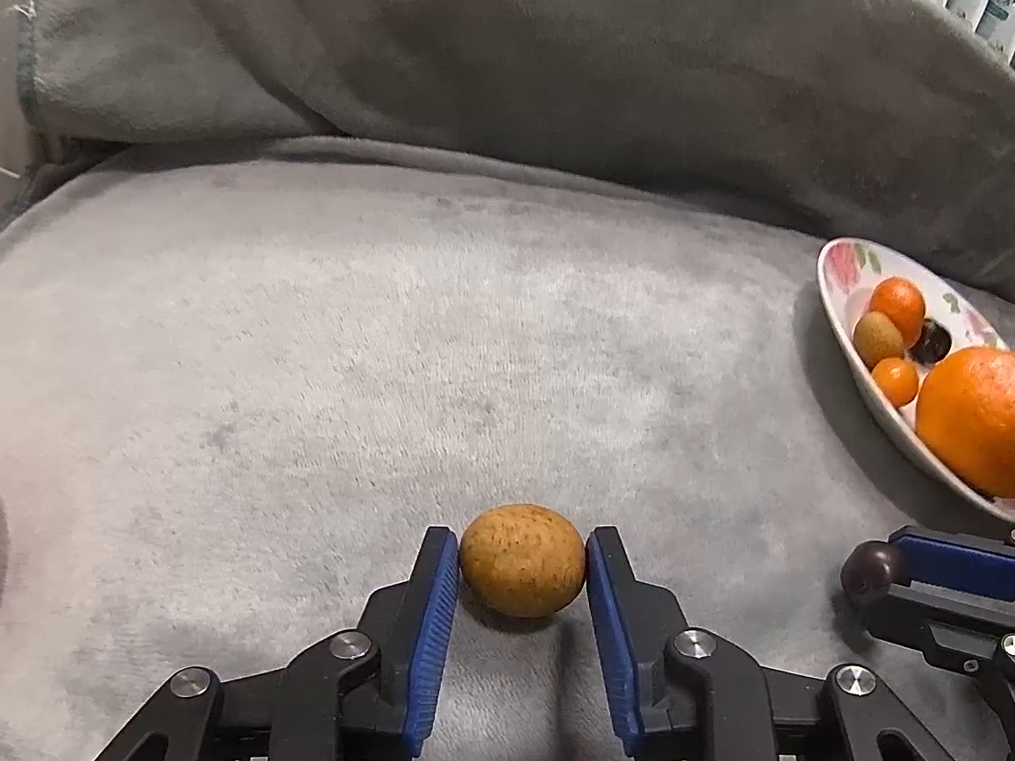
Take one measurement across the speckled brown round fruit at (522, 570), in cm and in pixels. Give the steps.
Physical span ≈ 2.6 cm
Endpoints: (522, 503), (522, 617)
Span in pixels = 617 - 503 = 114 px
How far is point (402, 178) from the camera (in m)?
0.24
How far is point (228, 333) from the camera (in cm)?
16.4
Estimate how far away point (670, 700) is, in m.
0.07
